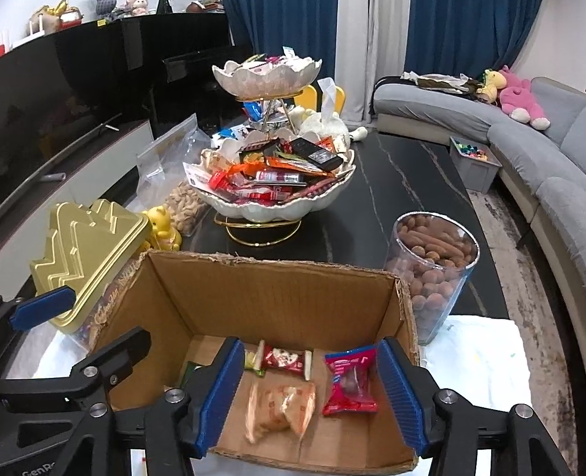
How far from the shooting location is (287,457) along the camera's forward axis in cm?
21.5

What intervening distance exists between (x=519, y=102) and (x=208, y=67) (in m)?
2.210

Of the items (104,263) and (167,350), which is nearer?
(167,350)

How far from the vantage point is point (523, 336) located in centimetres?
66.8

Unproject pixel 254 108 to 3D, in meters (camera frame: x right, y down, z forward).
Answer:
(-0.121, -0.400, 0.789)

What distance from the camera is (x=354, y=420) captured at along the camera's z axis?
24.0 centimetres

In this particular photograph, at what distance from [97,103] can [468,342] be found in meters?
1.945

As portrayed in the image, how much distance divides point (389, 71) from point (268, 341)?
2.471 metres

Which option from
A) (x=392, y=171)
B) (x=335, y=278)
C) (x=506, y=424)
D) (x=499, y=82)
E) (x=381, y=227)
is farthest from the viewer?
(x=499, y=82)

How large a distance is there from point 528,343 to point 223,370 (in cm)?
103.6

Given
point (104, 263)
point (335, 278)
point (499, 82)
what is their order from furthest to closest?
point (499, 82)
point (104, 263)
point (335, 278)

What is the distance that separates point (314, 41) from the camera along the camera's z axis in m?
1.918

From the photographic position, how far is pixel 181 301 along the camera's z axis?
0.922ft

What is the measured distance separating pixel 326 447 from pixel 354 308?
5.92 inches

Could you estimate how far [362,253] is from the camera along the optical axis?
44.5 centimetres

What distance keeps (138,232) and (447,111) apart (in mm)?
1718

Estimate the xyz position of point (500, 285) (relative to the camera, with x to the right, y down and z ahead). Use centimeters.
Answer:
(35.3, 7.3, 37.4)

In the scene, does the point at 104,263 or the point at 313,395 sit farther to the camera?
the point at 104,263

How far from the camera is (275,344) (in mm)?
306

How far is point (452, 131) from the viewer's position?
144.8 cm

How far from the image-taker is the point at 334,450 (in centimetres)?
21.8

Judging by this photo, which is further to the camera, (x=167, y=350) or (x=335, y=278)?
(x=167, y=350)

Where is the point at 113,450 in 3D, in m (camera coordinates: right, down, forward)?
(-0.055, 0.060, 0.051)
